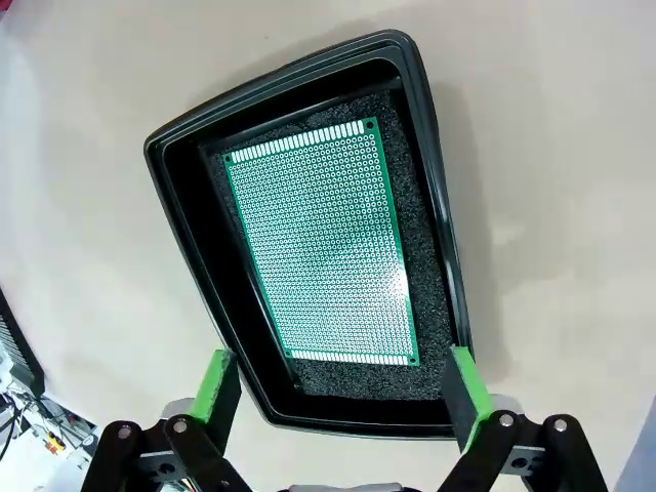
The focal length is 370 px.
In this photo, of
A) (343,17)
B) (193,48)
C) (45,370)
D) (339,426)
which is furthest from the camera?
(45,370)

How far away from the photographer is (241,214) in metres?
0.187

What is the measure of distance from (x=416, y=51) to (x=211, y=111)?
3.44 inches

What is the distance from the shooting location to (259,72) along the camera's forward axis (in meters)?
0.160

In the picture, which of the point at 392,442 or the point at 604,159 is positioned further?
the point at 392,442

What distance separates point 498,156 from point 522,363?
0.357ft

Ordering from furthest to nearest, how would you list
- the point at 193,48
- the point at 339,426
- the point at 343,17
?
the point at 339,426 > the point at 193,48 > the point at 343,17

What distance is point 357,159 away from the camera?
15.1 centimetres

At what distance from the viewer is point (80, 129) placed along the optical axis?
22.5 centimetres

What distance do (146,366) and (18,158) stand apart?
10.39 inches

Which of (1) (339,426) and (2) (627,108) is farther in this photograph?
(1) (339,426)

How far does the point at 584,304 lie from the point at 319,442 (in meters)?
0.212

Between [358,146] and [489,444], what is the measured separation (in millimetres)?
119

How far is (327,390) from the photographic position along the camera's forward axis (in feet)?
0.702

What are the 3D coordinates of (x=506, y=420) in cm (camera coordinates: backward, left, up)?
(-8.4, -4.8, -4.5)

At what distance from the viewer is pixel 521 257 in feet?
0.494

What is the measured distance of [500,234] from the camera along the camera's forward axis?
0.151m

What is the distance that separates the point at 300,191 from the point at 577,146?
0.124 meters

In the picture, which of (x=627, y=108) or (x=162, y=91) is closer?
(x=627, y=108)

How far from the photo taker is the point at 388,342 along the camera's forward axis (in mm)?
182

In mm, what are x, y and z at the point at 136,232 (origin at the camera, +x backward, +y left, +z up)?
(-241, 138, 16)

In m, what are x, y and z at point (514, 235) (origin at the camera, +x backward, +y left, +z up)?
(-0.148, -0.082, 0.008)

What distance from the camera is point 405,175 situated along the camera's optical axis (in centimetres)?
14.5
